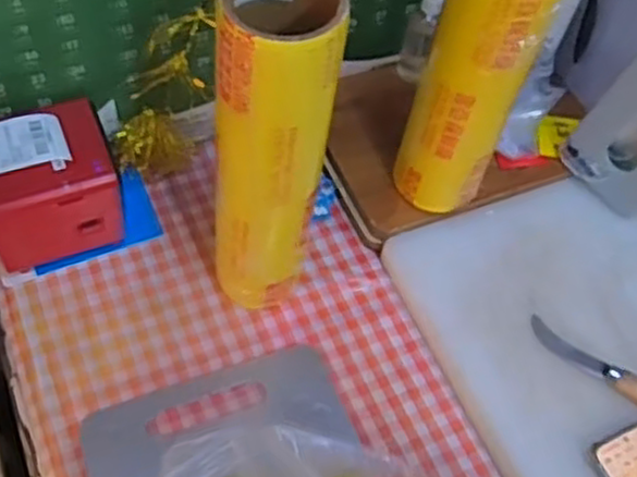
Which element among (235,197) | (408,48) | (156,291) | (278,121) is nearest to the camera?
(278,121)

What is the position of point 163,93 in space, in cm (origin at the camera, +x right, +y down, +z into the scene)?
(-16.3, -15.3, 82.1)

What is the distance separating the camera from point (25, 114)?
74.2 centimetres

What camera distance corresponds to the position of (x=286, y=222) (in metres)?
0.685

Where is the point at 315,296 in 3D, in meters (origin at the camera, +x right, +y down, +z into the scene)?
(-0.003, 0.059, 0.799)

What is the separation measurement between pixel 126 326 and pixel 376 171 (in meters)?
0.305

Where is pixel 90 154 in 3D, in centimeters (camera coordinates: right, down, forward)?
(-21.4, -7.9, 73.1)

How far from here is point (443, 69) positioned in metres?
0.687

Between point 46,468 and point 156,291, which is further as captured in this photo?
point 156,291

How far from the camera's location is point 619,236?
0.811 meters

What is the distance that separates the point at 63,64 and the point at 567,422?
572 mm

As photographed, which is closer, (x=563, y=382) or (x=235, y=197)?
(x=235, y=197)

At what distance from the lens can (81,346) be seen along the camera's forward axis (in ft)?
2.478

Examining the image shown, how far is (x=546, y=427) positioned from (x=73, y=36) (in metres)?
0.562

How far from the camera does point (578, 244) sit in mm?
805

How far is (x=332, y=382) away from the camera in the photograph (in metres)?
0.755

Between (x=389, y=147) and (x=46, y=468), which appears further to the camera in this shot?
(x=389, y=147)

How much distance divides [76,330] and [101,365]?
4.5 centimetres

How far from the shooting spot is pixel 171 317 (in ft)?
2.568

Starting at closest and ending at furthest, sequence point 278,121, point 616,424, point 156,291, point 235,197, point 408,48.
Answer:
point 278,121 < point 235,197 < point 616,424 < point 156,291 < point 408,48

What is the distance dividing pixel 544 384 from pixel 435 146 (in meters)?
0.241

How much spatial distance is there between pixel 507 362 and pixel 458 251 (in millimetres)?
129

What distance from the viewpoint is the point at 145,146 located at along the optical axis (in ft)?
2.640
